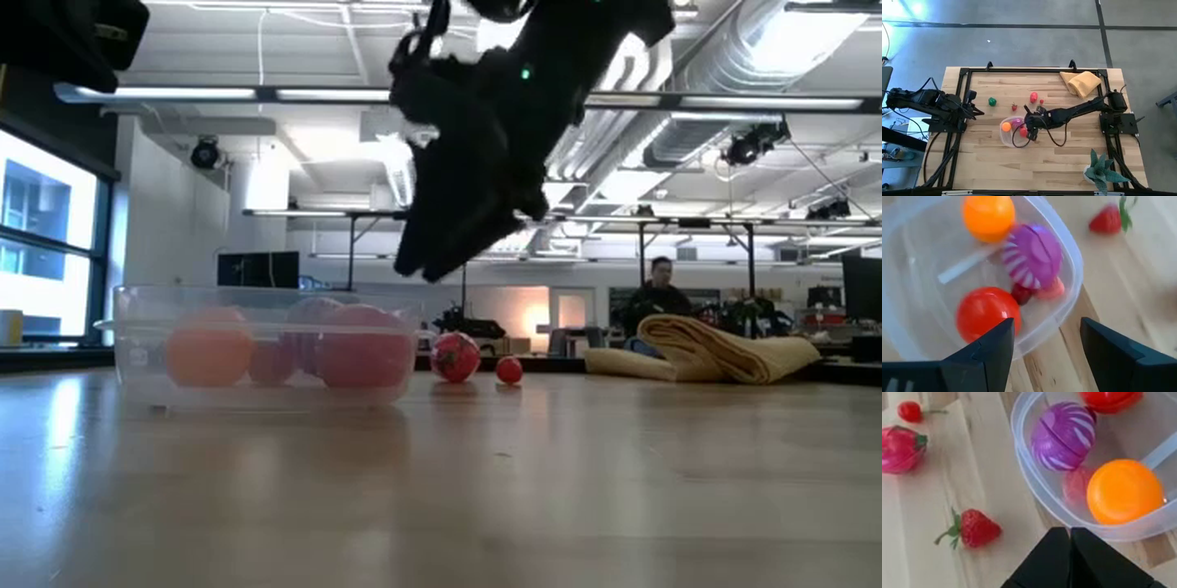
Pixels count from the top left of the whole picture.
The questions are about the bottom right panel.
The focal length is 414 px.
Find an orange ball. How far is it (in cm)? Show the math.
Position in the image: (1123, 490)
Edge pixels: (1088, 507), (1154, 475)
Apparent span = √((1154 − 1088)² + (507 − 475)²) = 73 px
Physical span ≈ 5.0 cm
Distance = focal length × physical span ÷ apparent span = 414 × 5.0 ÷ 73 = 28.4 cm
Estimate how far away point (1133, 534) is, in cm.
29.2
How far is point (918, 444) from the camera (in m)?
0.408
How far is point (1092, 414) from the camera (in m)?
0.331
